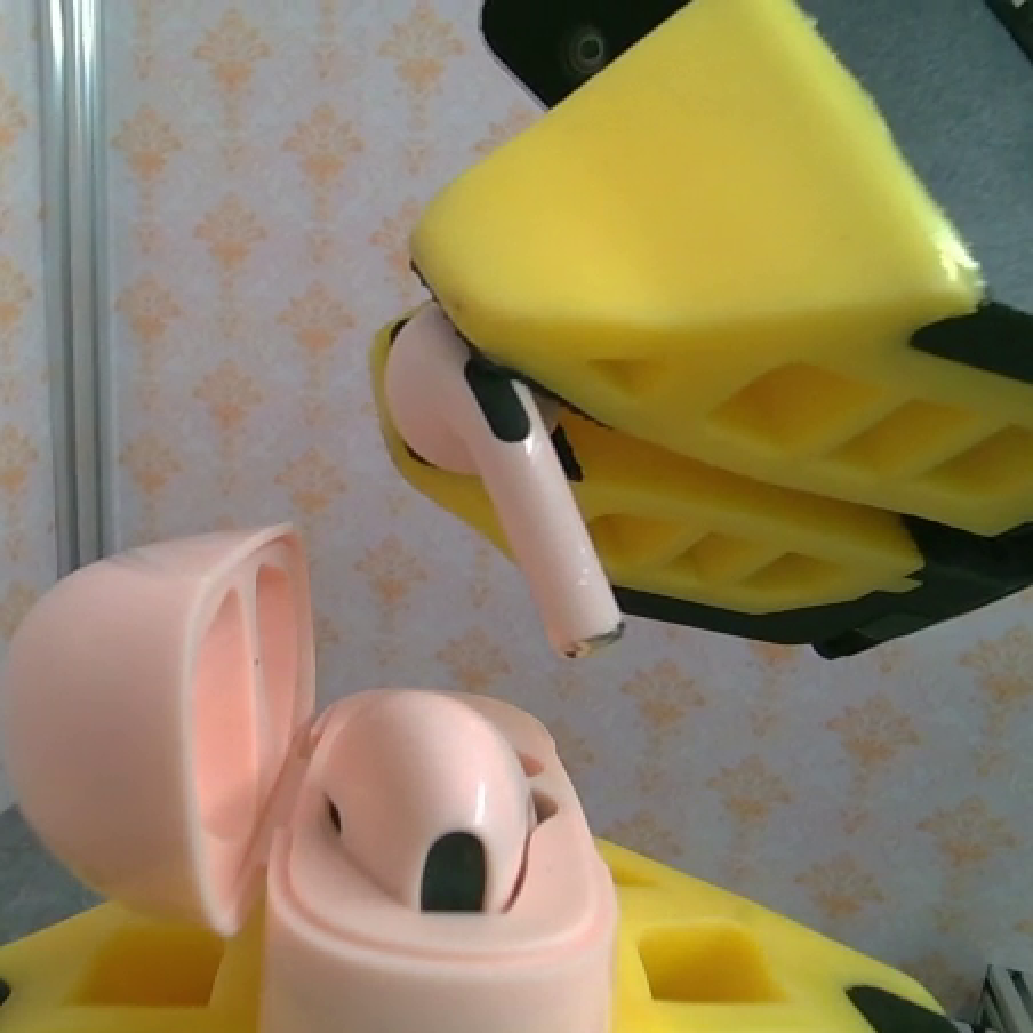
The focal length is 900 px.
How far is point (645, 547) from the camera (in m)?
0.096
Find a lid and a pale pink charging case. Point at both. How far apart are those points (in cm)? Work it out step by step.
Lid: at (158, 679), depth ~ 5.2 cm
Pale pink charging case: at (174, 764), depth ~ 5.1 cm
Difference in the image plane ~ 0.5 cm
Depth difference = 5.2 - 5.1 = 0.1 cm
Straight-line distance = sqrt(difference in the image plane**2 + depth difference**2) = sqrt(0.5**2 + 0.1**2) = 0.5 cm
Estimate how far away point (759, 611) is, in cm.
10.9
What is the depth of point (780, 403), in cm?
7.6
